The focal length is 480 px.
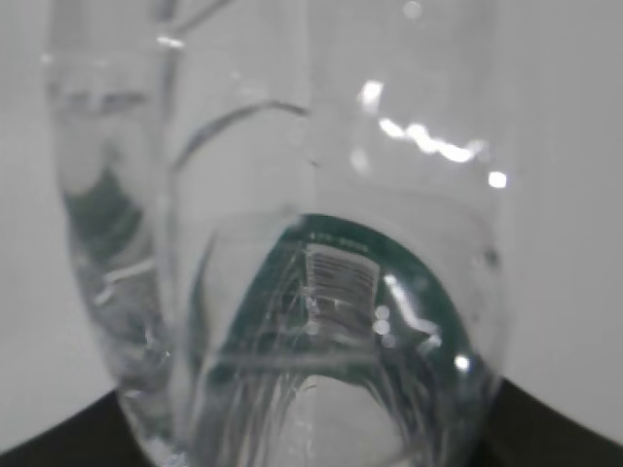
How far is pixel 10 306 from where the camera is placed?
20.7 cm

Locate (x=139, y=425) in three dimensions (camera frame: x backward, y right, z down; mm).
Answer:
(-68, -24, 30)

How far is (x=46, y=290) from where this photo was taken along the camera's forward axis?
8.91 inches

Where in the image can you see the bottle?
(293,293)

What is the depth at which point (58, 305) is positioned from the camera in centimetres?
23.8

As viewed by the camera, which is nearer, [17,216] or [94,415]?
[94,415]

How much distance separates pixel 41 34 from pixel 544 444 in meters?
0.234

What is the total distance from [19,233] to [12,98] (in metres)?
0.056

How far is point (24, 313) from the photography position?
21.5 cm

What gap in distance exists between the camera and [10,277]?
0.204 meters

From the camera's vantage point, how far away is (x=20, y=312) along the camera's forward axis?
0.213 meters

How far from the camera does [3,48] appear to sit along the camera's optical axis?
0.623 ft

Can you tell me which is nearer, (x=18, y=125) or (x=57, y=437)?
(x=57, y=437)

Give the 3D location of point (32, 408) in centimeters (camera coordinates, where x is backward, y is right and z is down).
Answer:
(-22.5, -13.2, 9.0)

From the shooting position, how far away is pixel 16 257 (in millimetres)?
205

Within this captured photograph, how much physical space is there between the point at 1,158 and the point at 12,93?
0.088ft
